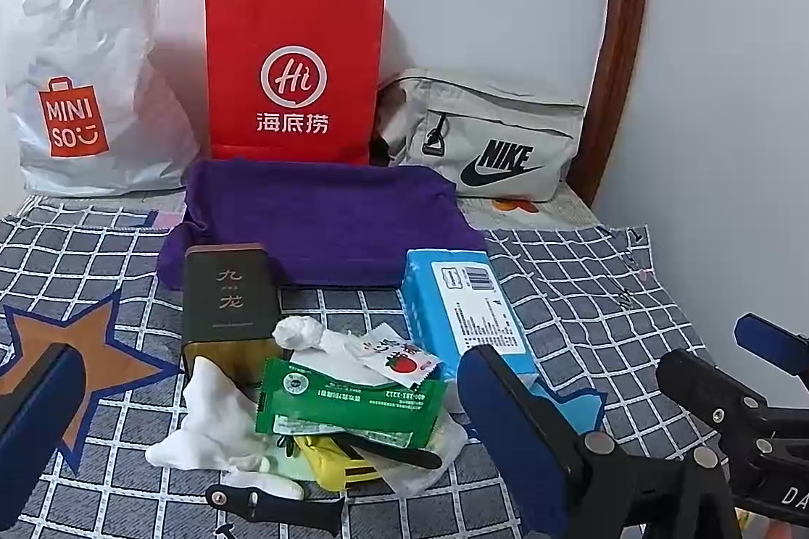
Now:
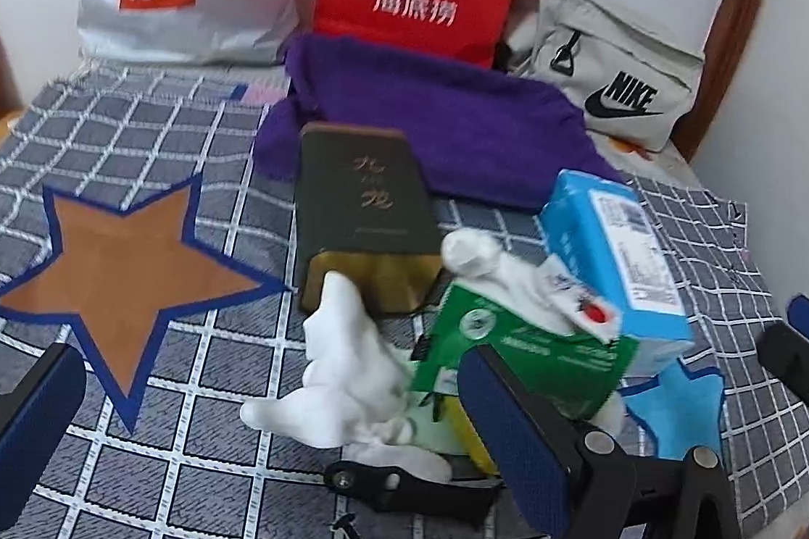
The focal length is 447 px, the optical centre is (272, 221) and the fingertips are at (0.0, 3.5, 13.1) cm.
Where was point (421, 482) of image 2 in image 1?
[276, 499]
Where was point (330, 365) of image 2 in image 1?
[193, 420]
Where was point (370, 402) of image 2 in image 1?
[226, 443]
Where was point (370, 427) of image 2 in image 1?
[227, 459]
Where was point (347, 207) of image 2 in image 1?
[210, 310]
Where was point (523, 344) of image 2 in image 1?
[335, 394]
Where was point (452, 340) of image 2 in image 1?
[279, 396]
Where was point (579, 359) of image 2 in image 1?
[389, 402]
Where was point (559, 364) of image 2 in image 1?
[372, 406]
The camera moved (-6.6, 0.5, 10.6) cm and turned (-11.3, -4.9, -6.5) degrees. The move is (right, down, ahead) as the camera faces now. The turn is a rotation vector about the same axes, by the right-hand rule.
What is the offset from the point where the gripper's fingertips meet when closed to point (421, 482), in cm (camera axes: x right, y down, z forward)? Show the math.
Match in image 1: (276, 499)
Lens distortion: too large to triangulate
Depth by eye ≈ 18.1 cm
Right of the camera ≈ 7.2 cm
Down from the camera ≈ 12.7 cm
From the fingertips = (right, down, depth) - fingertips = (7.2, 12.7, 18.1) - (0.0, 3.5, 13.1) = (7.2, 9.2, 5.0) cm
Would the fingertips close on that exact spot? no
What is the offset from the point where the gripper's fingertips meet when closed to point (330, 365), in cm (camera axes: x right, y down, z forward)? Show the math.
Match in image 1: (193, 420)
Lens distortion: too large to triangulate
Depth by eye ≈ 19.4 cm
Right of the camera ≈ 2.6 cm
Down from the camera ≈ 6.5 cm
From the fingertips = (right, down, depth) - fingertips = (2.6, 6.5, 19.4) - (0.0, 3.5, 13.1) = (2.6, 3.0, 6.3) cm
Would the fingertips close on that exact spot? no
